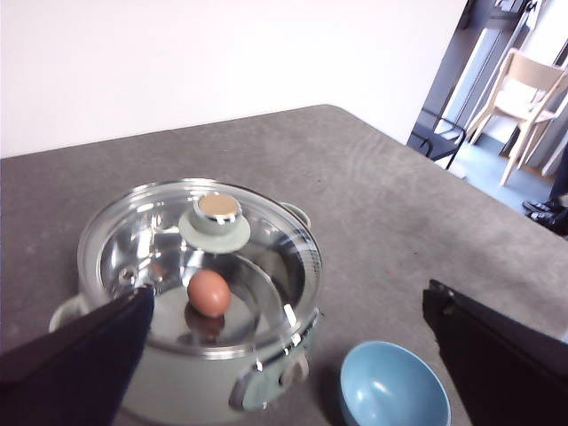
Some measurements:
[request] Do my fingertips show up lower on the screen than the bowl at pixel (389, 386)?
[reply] No.
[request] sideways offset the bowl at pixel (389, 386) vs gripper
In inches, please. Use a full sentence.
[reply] With respect to the gripper tips, the lateral displacement of the bowl at pixel (389, 386) is 4 in right.
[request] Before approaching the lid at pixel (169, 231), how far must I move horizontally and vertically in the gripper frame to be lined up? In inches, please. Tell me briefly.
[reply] You'd move 6 in left and 5 in down.
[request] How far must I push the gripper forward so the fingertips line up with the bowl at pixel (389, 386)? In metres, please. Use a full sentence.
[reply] In the gripper's forward direction, the gap from the tips to the bowl at pixel (389, 386) measures 0.25 m.
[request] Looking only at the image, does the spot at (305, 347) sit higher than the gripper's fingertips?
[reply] No.
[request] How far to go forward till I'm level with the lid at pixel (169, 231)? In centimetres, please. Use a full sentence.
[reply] Ignoring sideways offset, the lid at pixel (169, 231) is ahead of the fingertips along the gripper's axis by 33 cm.
